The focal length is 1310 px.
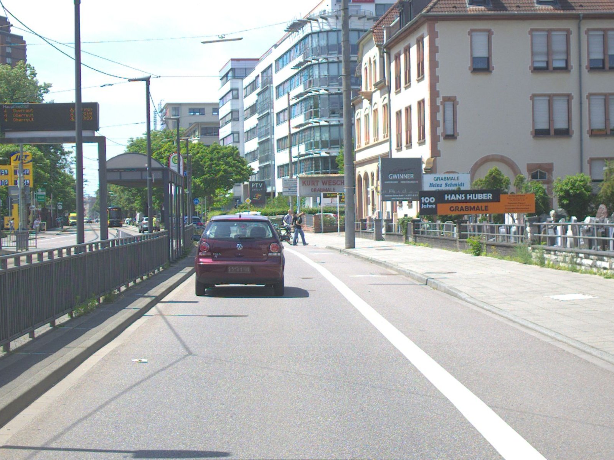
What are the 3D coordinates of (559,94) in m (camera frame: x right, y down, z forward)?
(12.95, -6.89, 67.65)

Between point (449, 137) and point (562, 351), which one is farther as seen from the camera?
point (449, 137)

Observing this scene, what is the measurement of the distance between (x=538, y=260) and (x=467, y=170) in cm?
3524

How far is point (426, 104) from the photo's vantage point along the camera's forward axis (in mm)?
71671

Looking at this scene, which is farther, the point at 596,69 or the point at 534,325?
the point at 596,69

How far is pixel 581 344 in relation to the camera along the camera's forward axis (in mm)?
14685

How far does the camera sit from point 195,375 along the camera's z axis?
38.5ft

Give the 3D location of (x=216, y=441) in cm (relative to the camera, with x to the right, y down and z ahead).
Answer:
(-57, 134, 833)

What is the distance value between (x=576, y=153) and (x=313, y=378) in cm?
5807

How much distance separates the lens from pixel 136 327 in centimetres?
1674

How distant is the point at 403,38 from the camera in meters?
78.9

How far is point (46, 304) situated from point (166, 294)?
729 centimetres

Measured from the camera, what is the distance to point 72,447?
26.7 ft

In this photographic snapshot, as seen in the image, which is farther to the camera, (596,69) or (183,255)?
(596,69)

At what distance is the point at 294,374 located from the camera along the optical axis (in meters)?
12.0

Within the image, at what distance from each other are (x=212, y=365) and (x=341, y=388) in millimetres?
1914

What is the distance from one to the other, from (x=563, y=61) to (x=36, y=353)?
2287 inches

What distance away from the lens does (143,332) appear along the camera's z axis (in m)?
16.1

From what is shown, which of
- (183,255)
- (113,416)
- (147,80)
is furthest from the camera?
(183,255)

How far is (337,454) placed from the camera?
8.02 metres

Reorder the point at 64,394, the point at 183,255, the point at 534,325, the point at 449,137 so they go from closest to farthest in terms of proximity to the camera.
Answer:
1. the point at 64,394
2. the point at 534,325
3. the point at 183,255
4. the point at 449,137

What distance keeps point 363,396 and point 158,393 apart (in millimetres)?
1643

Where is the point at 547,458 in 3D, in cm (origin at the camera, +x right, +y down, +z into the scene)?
(146, 138, 799)
